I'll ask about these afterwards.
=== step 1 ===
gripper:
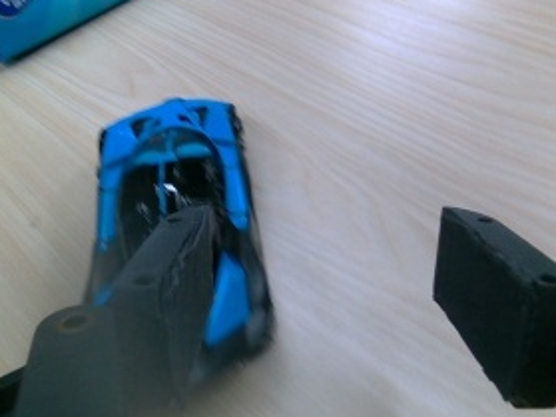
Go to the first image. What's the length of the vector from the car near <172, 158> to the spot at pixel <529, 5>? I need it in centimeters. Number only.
24.7

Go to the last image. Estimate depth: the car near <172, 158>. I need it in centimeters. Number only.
18.6

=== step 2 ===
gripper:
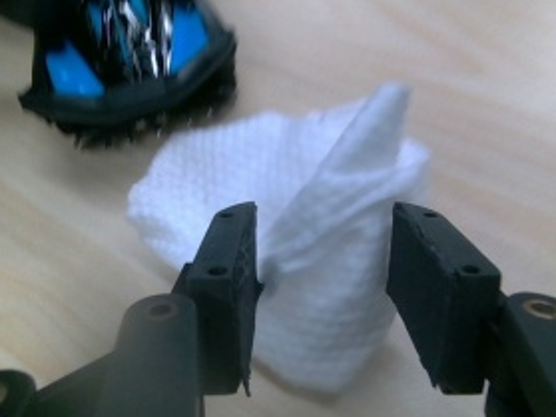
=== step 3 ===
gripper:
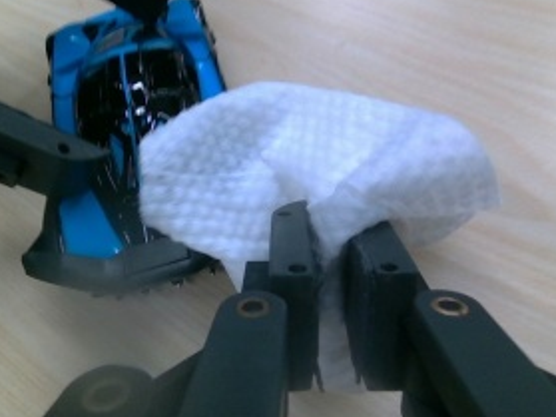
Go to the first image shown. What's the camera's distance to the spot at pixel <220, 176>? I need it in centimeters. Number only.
18.1

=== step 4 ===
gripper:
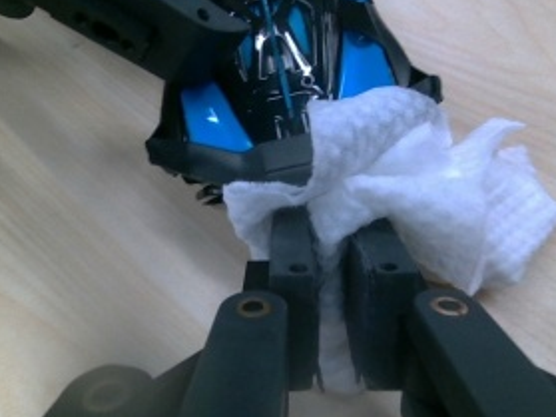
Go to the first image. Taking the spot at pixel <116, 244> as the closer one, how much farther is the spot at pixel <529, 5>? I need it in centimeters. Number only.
10.7

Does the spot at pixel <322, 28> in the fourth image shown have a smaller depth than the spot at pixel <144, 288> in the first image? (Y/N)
N

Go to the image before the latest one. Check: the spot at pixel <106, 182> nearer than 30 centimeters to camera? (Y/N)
Y

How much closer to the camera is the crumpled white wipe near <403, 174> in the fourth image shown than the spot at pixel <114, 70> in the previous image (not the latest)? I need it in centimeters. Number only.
6.9

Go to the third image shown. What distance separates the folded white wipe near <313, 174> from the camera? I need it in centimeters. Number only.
9.1

